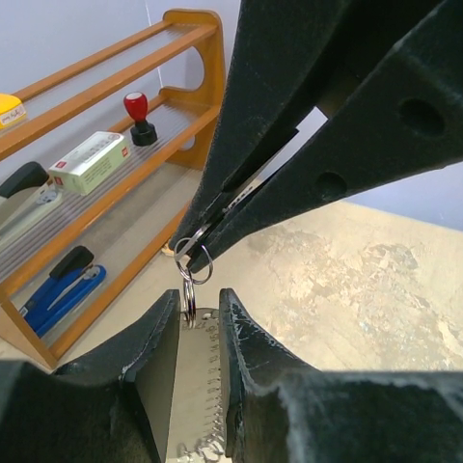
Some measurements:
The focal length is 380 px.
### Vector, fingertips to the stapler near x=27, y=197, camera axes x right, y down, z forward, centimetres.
-23.5, -7.2, 32.3

